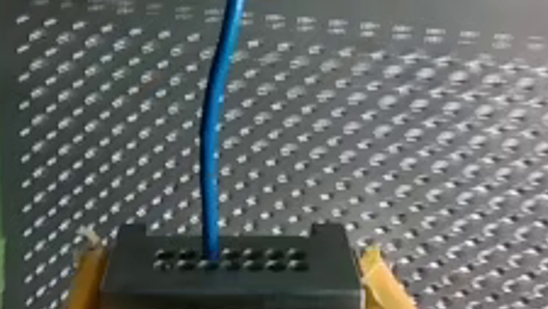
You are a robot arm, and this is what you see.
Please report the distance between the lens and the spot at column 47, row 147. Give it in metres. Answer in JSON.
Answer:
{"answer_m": 0.521}
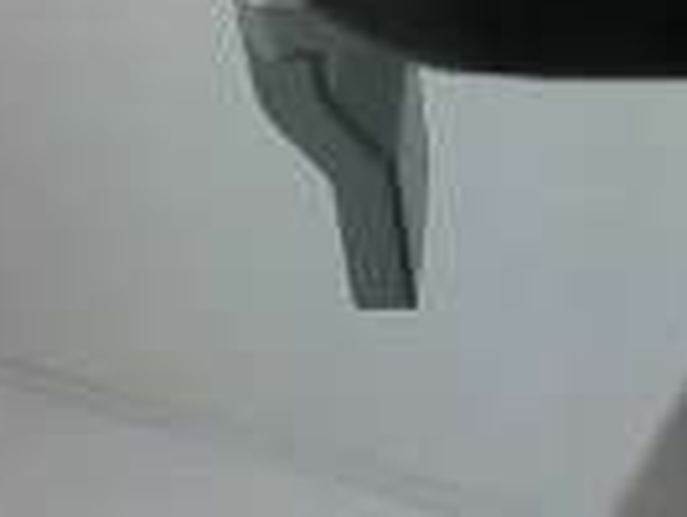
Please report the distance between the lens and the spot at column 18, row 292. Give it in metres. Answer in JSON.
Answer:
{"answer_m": 1.722}
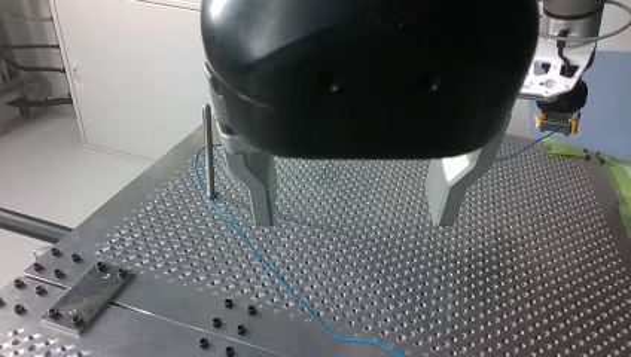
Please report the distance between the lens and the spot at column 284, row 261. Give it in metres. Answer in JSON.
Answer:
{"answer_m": 0.616}
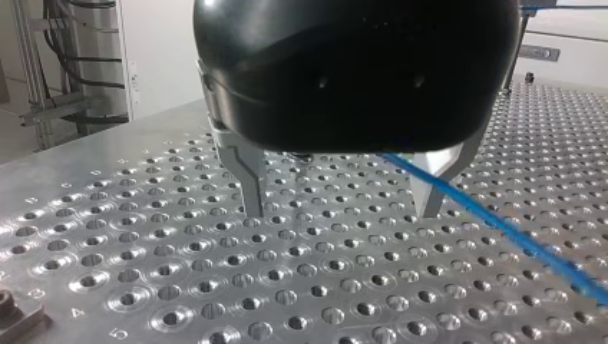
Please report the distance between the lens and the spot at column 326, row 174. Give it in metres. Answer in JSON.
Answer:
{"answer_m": 0.280}
